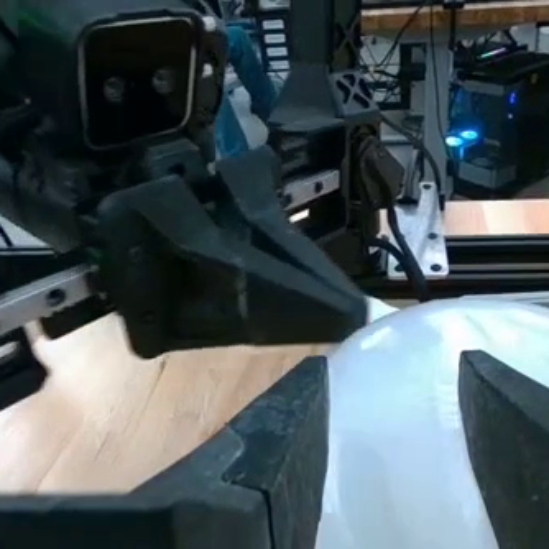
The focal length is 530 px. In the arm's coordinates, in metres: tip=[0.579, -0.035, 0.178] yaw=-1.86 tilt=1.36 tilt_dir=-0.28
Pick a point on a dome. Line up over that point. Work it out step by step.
Dome: at (400, 419)
Spot straight below the gripper: (398, 458)
Error right in the image ≈ 0.002 m
Error up in the image ≈ 0.009 m
Image right, in the arm's axes = (cos(yaw), sin(yaw)) = (cos(-1.86), sin(-1.86)) = (-0.285, -0.958)
Image up, in the arm's axes = (-sin(yaw), cos(yaw)) = (0.958, -0.285)
Move = error right × image right + error up × image up = 0.002 × (-0.285, -0.958) + 0.009 × (0.958, -0.285) = (0.008, -0.004) m
Target = tip + move = (0.579, -0.035) + (0.008, -0.004) = (0.587, -0.039) m
Distance to move = √(0.008² + (-0.004)²) = 0.009 m
Lined up to begin with (within 0.02 m)? 0.009 < 0.02, so yes
